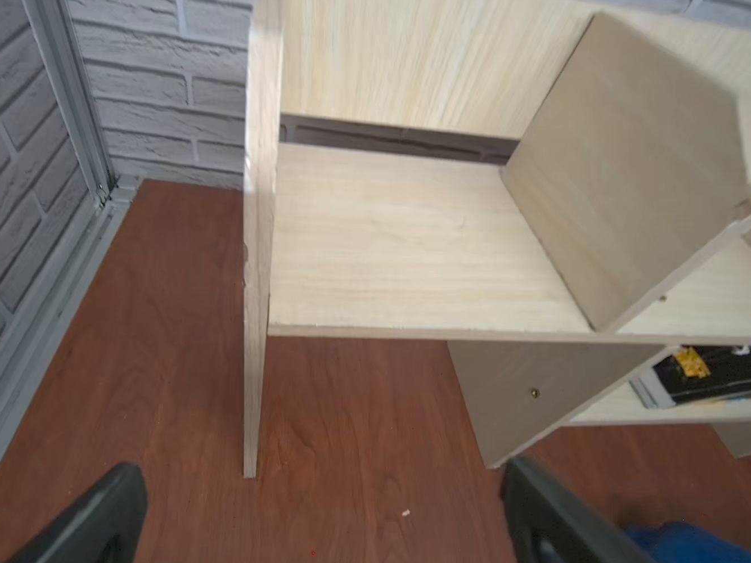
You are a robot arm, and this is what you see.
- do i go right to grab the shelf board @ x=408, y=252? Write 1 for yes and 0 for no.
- 1
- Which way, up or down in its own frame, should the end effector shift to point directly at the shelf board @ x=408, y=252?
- Down.
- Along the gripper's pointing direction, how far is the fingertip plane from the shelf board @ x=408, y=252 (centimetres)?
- 15.5 cm.
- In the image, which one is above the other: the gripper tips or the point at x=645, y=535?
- The gripper tips.
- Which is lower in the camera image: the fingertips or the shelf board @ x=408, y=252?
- The fingertips.
